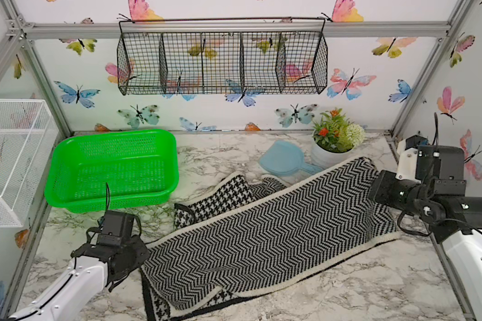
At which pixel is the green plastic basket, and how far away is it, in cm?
(91, 171), 112.3 cm
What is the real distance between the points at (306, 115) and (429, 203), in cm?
73.6
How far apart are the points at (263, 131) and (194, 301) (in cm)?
66.0
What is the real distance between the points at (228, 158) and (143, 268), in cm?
46.7
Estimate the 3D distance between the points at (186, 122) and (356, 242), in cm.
70.3
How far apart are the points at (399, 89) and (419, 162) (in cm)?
65.2
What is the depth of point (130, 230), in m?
0.73
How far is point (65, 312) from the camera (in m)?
0.49
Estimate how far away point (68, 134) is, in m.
1.25
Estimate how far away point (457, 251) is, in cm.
48.3
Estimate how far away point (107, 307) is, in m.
0.86
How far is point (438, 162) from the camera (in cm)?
55.1
